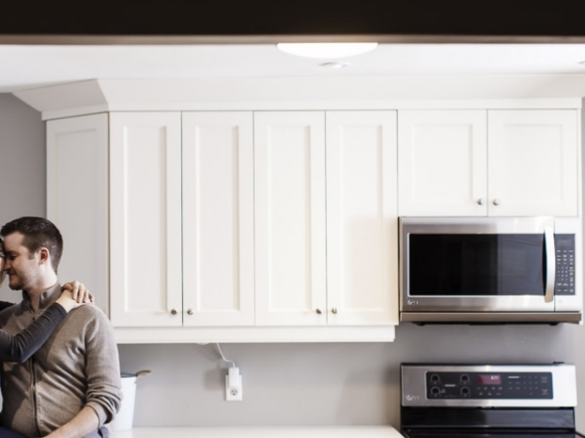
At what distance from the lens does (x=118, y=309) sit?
3147mm

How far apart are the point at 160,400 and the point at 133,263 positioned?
0.68 meters

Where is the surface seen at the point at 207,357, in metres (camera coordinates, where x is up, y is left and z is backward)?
(-0.61, 0.37, -3.46)

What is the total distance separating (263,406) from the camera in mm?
3466

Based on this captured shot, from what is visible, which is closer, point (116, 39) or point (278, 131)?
point (116, 39)

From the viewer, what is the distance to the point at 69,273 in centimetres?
323

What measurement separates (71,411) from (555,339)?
2187 millimetres

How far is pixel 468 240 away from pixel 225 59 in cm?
118

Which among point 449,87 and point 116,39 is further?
point 449,87

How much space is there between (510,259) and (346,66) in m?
1.00

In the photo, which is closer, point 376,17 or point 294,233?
point 376,17

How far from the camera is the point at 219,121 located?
3215mm

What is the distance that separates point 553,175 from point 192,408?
1.81 metres

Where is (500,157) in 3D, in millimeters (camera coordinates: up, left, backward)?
(248, -833, -3251)

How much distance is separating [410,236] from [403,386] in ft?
2.27

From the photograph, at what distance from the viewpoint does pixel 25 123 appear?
136 inches

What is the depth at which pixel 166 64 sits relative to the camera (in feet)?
9.44

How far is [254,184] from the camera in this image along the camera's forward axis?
3.20 m

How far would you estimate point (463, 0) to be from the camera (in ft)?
3.09

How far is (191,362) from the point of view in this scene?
3453 mm

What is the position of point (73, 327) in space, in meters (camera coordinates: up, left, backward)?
(-0.32, 0.65, -2.30)
